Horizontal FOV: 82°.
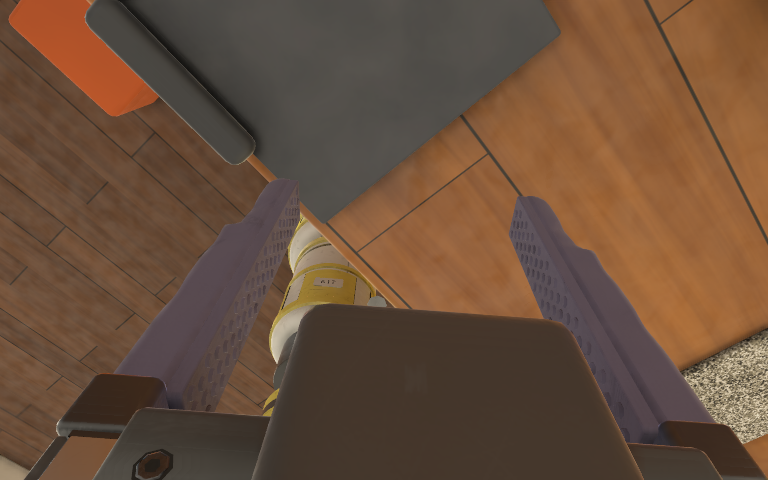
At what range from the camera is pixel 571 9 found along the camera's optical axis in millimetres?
301

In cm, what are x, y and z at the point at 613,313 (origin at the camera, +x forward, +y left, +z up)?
(10.4, -5.4, -1.7)

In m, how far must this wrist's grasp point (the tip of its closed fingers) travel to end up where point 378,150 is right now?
0.15

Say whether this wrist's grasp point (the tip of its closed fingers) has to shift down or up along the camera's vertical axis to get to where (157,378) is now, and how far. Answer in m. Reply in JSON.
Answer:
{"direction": "down", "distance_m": 0.036}

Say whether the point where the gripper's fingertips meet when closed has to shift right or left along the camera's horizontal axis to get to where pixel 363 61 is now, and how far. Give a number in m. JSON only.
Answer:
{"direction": "left", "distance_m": 0.021}

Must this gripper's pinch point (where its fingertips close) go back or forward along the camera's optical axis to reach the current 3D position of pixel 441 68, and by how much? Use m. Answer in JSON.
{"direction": "forward", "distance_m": 0.113}

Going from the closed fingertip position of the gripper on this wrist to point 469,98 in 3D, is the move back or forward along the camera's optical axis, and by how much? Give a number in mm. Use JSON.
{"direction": "forward", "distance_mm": 121}

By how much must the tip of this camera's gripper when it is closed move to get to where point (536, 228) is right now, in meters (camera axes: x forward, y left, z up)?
(-0.027, -0.040, -0.009)

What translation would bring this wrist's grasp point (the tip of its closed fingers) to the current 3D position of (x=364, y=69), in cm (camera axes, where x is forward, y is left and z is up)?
(11.4, 2.1, 9.6)

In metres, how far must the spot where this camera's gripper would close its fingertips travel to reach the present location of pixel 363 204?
0.20

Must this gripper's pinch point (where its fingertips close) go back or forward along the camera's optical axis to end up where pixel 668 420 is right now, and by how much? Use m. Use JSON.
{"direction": "back", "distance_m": 0.091}

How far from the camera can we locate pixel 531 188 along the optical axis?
1.181 feet

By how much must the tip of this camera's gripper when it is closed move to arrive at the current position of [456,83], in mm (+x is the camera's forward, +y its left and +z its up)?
(117, -38, 89)

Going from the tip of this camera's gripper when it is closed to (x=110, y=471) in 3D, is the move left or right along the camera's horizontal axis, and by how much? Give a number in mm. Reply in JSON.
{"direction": "left", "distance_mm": 42}

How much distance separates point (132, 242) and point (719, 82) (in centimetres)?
132.0

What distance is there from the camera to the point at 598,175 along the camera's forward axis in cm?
35.5

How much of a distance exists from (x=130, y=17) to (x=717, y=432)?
0.32 m

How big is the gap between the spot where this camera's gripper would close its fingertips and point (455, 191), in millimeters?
202

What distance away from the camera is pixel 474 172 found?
13.95 inches

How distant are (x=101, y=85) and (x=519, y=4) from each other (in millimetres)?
896
